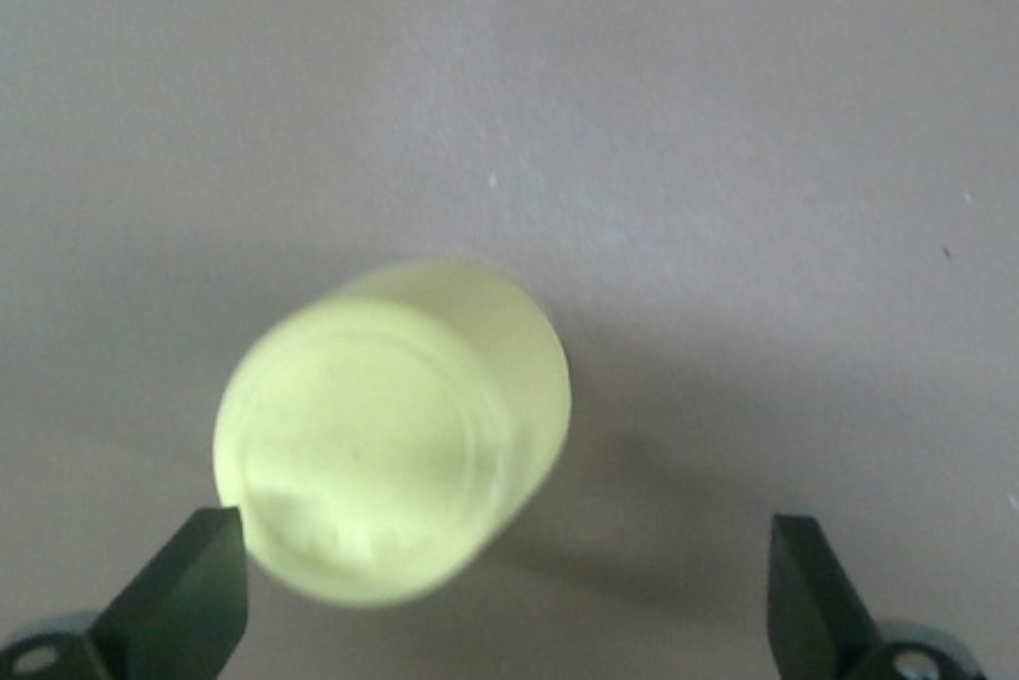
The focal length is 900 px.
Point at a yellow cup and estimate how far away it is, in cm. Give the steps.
Pixel: (391, 422)
Edges: (322, 298), (469, 561)
Size in the image = √((469 − 322)² + (561 − 298)²) = 301 px
Actual size ≈ 5.5 cm
Distance = focal length × actual size ÷ size in the image = 900 × 5.5 ÷ 301 = 16.4 cm
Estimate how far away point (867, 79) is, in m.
0.25
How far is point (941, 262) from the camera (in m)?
0.24
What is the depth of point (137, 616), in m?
0.12
